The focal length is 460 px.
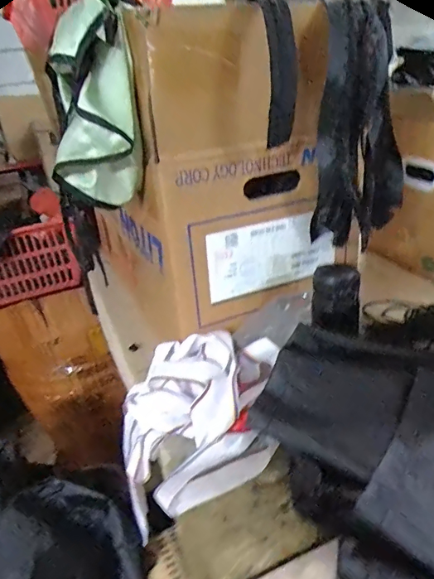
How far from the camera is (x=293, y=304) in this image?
672 millimetres

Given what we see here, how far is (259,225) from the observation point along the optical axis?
0.628m

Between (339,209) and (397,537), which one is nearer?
(397,537)

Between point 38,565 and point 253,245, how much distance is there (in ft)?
1.838

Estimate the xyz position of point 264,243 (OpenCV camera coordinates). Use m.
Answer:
(0.066, -0.064, 0.638)

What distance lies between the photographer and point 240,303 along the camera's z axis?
2.157 ft

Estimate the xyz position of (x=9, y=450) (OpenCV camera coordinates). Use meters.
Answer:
(-0.377, 0.293, 0.843)

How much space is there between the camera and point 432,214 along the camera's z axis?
822 millimetres

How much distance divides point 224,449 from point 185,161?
0.343 meters

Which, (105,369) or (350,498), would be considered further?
(105,369)

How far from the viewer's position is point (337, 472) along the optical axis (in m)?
0.419

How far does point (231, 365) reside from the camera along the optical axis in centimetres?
60.9

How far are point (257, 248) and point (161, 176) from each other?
165mm

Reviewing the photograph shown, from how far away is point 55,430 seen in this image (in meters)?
1.351

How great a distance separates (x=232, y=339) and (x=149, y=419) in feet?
0.500

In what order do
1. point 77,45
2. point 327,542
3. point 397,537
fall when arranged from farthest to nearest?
1. point 77,45
2. point 327,542
3. point 397,537

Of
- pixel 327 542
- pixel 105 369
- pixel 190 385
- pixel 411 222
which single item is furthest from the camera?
pixel 105 369

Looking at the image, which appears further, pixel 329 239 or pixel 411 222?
pixel 411 222

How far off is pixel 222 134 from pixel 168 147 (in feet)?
0.226

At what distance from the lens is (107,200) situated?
1.894 ft

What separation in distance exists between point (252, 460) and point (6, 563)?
1.351ft

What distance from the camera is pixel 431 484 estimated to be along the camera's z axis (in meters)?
0.437

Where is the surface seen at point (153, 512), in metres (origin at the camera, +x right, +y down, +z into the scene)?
(-0.101, 0.357, 0.734)
